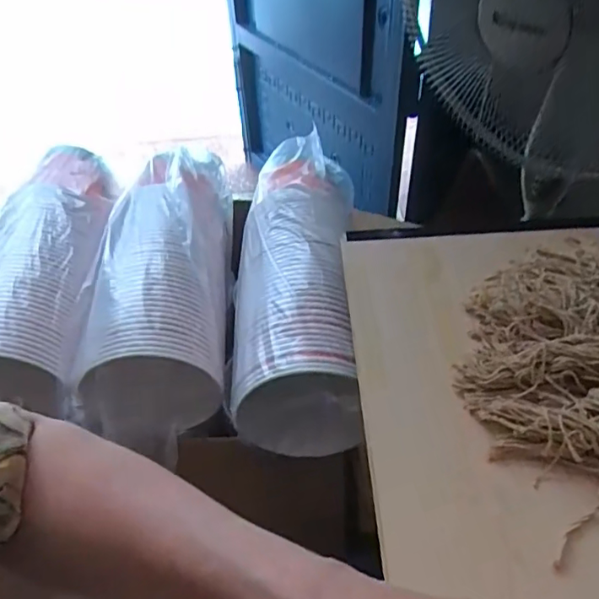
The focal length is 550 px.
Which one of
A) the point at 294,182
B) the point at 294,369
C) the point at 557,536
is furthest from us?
the point at 294,182

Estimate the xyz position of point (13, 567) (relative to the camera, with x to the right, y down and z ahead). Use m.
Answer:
(-0.147, 0.137, 0.284)

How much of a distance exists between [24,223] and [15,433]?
0.571m

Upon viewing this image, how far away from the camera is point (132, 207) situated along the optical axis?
0.796 m

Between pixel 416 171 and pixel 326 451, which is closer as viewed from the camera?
pixel 326 451

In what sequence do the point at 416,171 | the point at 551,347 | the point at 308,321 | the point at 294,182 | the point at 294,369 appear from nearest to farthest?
1. the point at 551,347
2. the point at 294,369
3. the point at 308,321
4. the point at 294,182
5. the point at 416,171

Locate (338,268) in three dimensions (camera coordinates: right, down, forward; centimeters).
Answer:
(4.9, -3.9, 69.4)

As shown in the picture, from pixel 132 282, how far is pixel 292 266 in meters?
0.195

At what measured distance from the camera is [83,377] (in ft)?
1.997

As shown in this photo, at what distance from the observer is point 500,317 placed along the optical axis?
0.540 metres

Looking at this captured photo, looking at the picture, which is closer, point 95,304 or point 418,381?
point 418,381

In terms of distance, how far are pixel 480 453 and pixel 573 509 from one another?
0.076 metres

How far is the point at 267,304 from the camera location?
64.9cm

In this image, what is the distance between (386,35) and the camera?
118.6 cm

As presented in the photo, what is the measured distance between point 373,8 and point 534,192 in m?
0.527

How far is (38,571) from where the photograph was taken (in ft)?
0.932

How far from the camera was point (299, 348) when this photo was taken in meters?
0.587

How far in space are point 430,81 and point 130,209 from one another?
74.2 centimetres

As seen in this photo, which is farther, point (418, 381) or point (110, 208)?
point (110, 208)

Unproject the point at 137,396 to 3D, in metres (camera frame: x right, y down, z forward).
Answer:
(-0.187, 0.113, 0.642)

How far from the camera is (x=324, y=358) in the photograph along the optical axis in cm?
58.0

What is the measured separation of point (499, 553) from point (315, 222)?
0.467 metres

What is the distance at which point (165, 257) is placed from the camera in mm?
712
